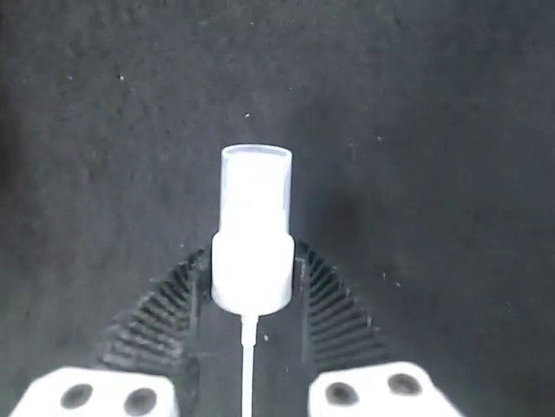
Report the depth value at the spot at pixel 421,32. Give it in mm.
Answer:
That's 137 mm.
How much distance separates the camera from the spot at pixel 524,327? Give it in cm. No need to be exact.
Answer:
Close to 15 cm.
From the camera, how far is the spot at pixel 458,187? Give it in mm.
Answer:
141 mm from the camera.
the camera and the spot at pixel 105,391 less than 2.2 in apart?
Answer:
No
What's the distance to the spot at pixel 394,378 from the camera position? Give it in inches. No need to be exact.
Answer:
Estimated at 3 in.
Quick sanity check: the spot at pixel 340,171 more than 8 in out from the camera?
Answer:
No
